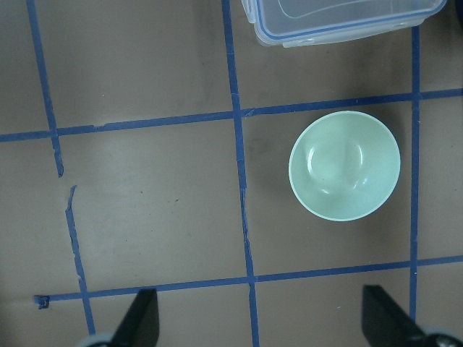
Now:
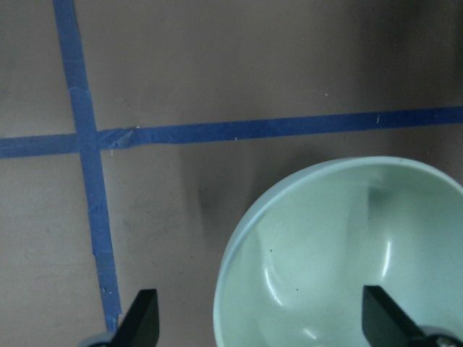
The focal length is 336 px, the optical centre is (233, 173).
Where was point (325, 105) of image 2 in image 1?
[332, 96]
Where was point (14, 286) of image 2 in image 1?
[205, 173]
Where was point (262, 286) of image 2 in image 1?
[307, 175]
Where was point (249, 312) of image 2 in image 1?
[301, 182]
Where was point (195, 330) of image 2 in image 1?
[277, 197]
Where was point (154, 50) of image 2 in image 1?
[263, 78]
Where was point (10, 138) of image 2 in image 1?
[209, 113]
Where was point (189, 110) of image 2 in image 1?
[276, 100]
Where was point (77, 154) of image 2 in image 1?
[233, 119]
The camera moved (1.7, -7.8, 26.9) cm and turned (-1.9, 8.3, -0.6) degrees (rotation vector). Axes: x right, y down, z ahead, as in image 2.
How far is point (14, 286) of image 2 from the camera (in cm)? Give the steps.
In image 1: (205, 173)
Lens distortion: small
Corrected for the turn = (205, 173) rotated by (1.9, -8.3, 0.6) degrees = (155, 161)
Shift in x = 155 - 14 = 141 px
Pixels from centre = 155 - 233 = -78 px
Depth = (focal length · move right - pixels from centre · move ahead) / shift = (336 · 1.7 - (-78) · 26.9) / 141 = (571.2 - (-2098.2)) / 141 = 2669.4 / 141 = 18.9 cm
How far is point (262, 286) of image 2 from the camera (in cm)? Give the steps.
In image 1: (307, 175)
Lens distortion: small
Corrected for the turn = (307, 175) rotated by (1.9, -8.3, 0.6) degrees = (257, 164)
Shift in y = 164 - 286 = -122 px
Pixels from centre = 164 - 173 = -9 px
Depth = (focal length · move down - pixels from centre · move ahead) / shift = (336 · (-7.8) - (-9) · 26.9) / (-122) = (-2620.8 - (-242.1)) / (-122) = -2378.7 / (-122) = 19.5 cm
